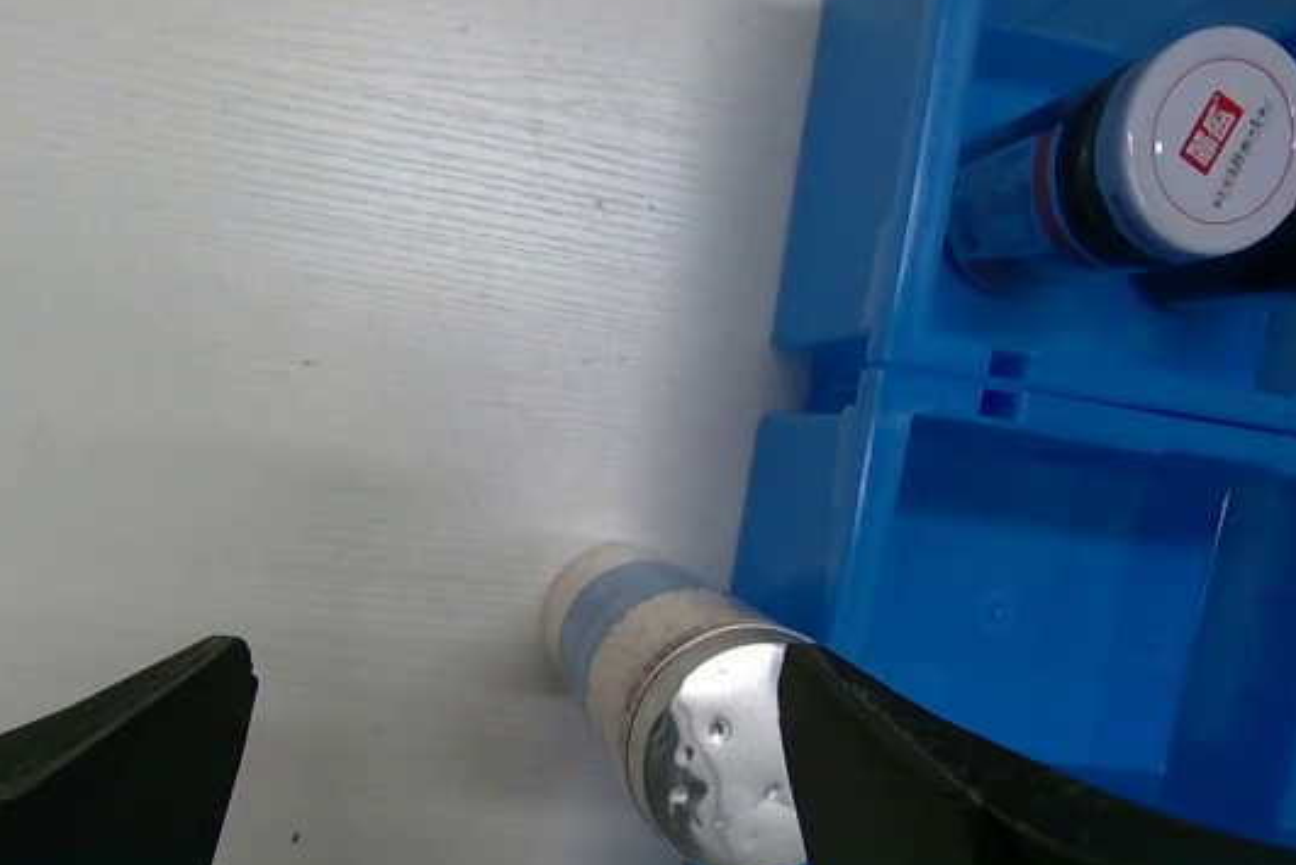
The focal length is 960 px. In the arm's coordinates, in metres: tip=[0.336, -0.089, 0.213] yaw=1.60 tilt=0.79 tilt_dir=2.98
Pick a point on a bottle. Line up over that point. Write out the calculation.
Bottle: pixel (1177, 162)
Where the gripper would land: (430, 538)
Error right in the picture ≈ 0.201 m
Error up in the picture ≈ 0.112 m
Picture right, in the arm's axes = (cos(yaw), sin(yaw)) = (cos(1.60), sin(1.60)) = (-0.029, 1.000)
Picture up, in the arm's axes = (-sin(yaw), cos(yaw)) = (-1.000, -0.029)
Move = error right × picture right + error up × picture up = 0.201 × (-0.029, 1.000) + 0.112 × (-1.000, -0.029) = (-0.118, 0.198) m
Goal = tip + move = (0.336, -0.089) + (-0.118, 0.198) = (0.218, 0.109) m
Length of the move = √((-0.118)² + 0.198²) = 0.230 m
Lined up already (within 0.02 m)? 0.230 ≥ 0.02, so no
